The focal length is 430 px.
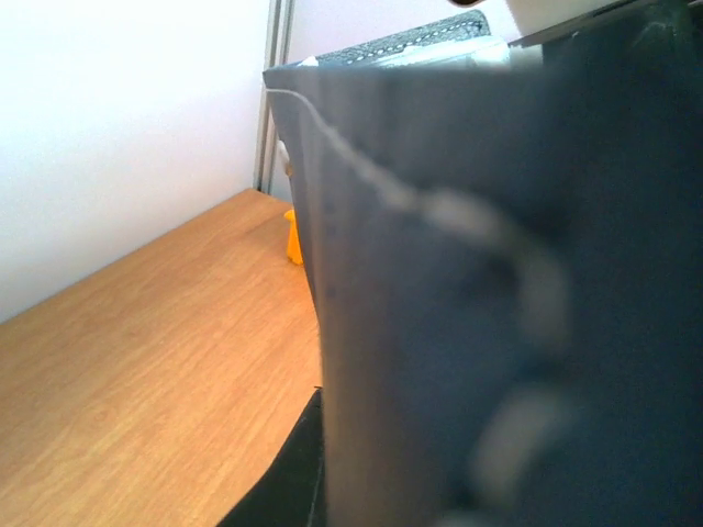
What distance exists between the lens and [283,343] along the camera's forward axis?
0.54 metres

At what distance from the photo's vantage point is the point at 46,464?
36.9cm

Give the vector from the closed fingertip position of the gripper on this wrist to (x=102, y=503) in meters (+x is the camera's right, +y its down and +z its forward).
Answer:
(-0.204, 0.168, 0.258)

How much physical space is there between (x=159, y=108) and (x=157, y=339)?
0.30 m

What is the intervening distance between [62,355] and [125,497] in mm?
184

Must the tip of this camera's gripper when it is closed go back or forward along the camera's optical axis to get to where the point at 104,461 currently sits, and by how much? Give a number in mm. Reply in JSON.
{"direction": "forward", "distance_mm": 285}

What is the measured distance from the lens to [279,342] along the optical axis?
21.23 inches

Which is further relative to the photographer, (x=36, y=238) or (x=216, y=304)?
(x=216, y=304)

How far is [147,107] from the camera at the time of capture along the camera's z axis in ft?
1.81

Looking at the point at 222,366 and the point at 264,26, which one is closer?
the point at 222,366

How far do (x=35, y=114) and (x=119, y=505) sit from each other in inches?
14.85

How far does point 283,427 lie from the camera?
0.44m

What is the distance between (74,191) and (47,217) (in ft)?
0.14

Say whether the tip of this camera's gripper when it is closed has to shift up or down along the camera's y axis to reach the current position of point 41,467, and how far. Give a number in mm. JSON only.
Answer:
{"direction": "down", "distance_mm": 144}

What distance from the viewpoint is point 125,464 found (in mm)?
382

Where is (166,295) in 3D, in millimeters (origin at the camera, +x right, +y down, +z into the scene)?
(-239, 47, 563)

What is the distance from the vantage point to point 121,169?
552 millimetres

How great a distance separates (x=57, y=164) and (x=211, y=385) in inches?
11.66

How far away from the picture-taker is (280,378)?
0.49 m

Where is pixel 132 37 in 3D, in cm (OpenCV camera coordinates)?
(-24.8, -25.6, 48.9)

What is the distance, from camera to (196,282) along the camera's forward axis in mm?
595

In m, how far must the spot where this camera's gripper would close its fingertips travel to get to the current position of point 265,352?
0.44

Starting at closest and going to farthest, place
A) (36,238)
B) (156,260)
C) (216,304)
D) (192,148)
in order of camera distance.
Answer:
(36,238) → (216,304) → (156,260) → (192,148)

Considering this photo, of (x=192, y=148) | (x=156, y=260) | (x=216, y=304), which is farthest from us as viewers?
(x=192, y=148)

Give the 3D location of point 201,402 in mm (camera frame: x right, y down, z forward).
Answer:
(-153, 149, 448)

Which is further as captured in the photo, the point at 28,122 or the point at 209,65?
the point at 209,65

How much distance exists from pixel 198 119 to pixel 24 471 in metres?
0.49
